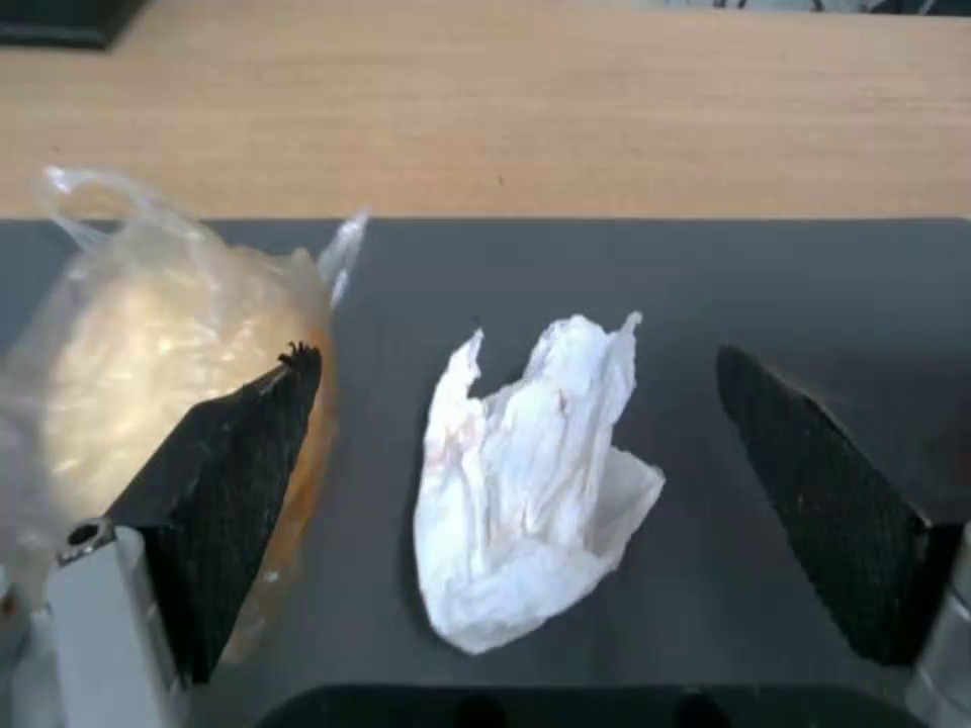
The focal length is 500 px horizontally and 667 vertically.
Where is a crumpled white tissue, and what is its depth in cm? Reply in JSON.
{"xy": [526, 486], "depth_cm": 14.5}
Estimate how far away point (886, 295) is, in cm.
25.3
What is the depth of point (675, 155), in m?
0.33
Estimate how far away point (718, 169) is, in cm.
32.2
